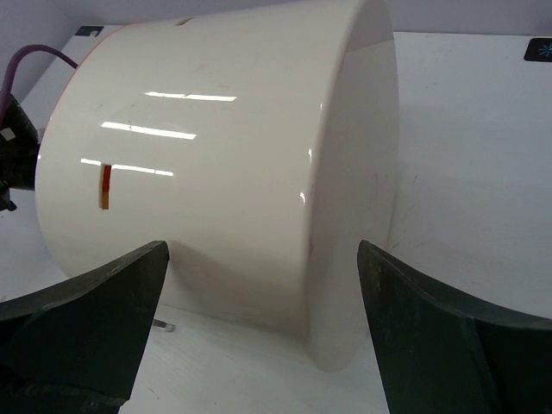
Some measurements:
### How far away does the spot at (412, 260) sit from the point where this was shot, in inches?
12.9 inches

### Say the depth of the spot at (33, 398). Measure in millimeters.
70 millimeters

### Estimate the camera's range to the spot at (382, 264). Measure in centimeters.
11.7 centimeters

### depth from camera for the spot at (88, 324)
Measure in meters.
0.087 meters

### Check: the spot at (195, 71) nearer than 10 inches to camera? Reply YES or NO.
YES

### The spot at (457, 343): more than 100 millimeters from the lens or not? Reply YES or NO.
NO

